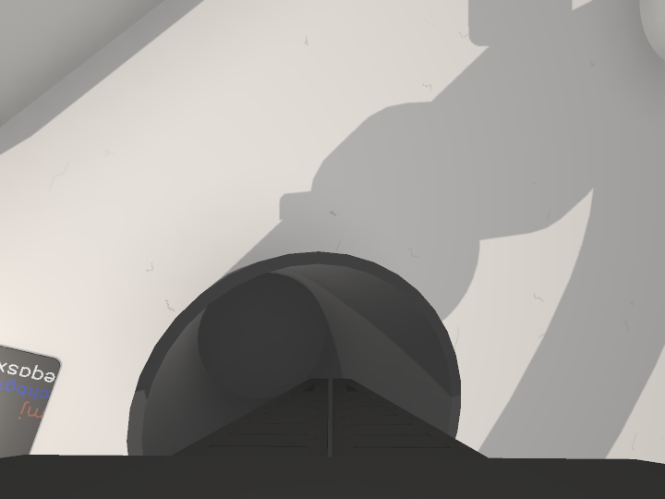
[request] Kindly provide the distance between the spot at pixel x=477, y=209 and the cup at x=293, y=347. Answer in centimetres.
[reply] 10.8cm
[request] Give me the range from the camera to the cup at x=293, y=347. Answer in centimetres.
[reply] 18.8cm
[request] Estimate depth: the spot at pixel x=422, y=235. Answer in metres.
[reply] 0.206m
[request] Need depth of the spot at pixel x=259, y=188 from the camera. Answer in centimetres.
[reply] 18.2cm
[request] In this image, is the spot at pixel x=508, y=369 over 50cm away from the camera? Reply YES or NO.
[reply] NO
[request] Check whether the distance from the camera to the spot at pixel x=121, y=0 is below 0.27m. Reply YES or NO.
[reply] YES
